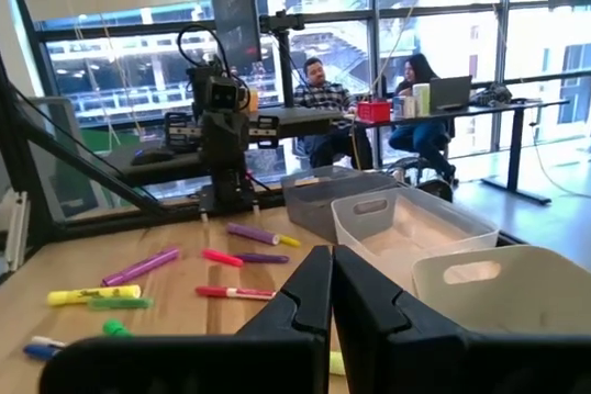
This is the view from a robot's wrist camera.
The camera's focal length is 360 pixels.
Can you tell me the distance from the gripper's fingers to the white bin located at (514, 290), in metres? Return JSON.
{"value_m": 0.319}
